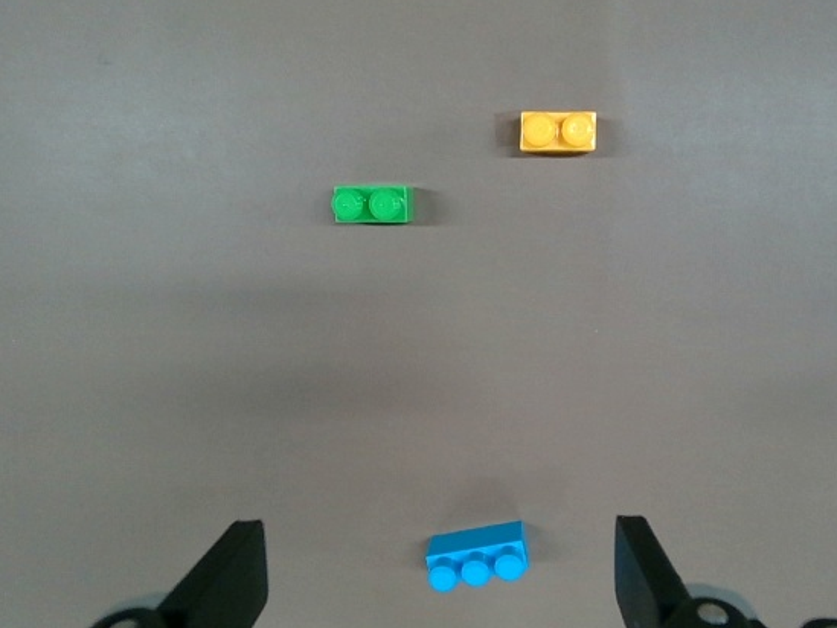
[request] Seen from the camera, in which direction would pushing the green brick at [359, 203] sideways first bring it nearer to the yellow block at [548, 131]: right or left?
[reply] right
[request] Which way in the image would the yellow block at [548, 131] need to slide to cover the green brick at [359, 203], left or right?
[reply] left
